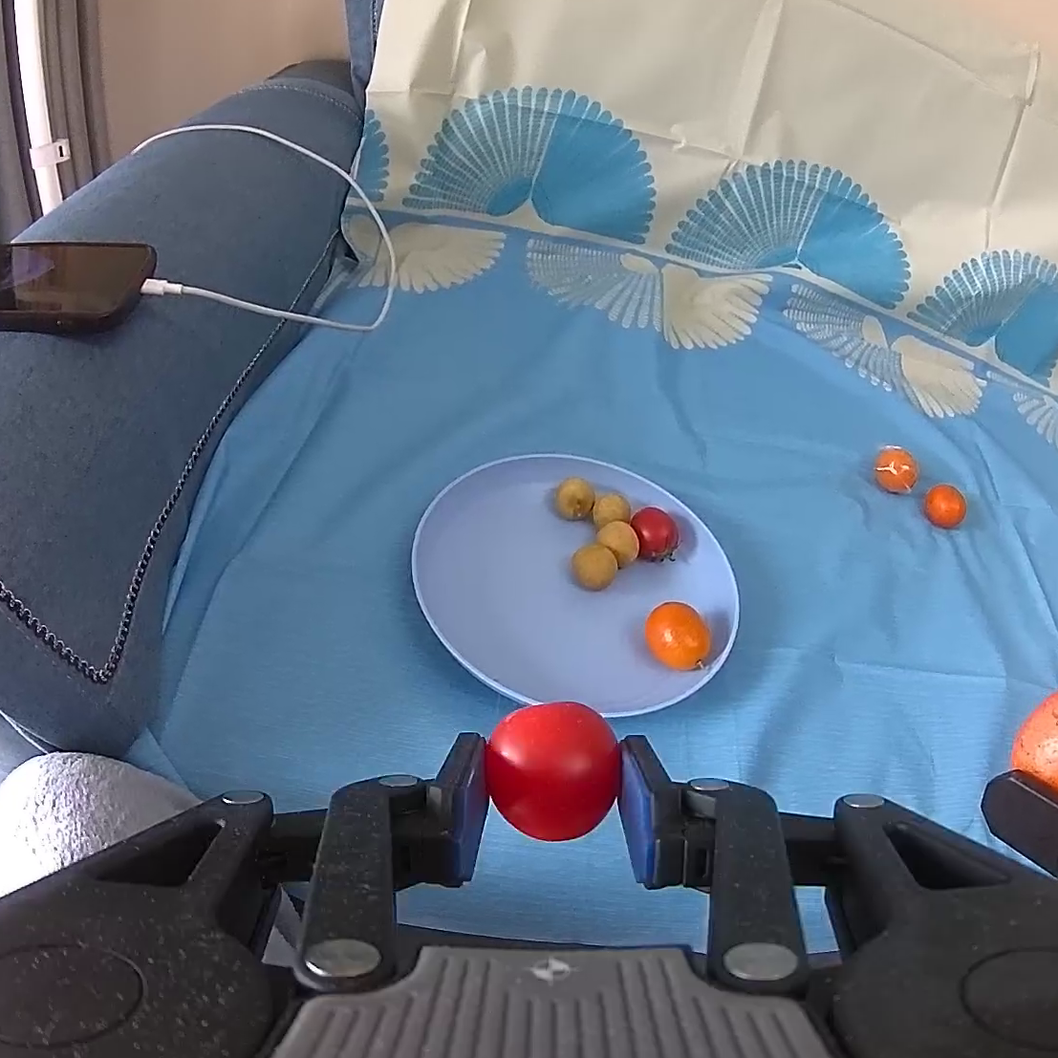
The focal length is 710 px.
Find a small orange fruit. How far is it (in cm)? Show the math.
Pixel: (678, 637)
Edge pixels: (678, 601), (678, 670)
Size in the image = 670 − 601 = 69 px
True size ≈ 3.9 cm
Depth = focal length × true size / size in the image = 710 × 3.9 / 69 = 40.1 cm
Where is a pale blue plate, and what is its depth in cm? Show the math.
Pixel: (501, 630)
Edge pixels: (410, 555), (739, 611)
Size in the image = √((739 − 410)² + (611 − 555)²) = 334 px
True size ≈ 19.7 cm
Depth = focal length × true size / size in the image = 710 × 19.7 / 334 = 41.9 cm
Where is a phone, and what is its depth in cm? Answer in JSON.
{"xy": [23, 286], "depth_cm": 27.4}
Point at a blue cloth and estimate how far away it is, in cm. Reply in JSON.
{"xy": [864, 630], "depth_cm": 45.2}
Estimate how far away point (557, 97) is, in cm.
59.2
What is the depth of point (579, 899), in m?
0.32
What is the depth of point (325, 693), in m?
0.36
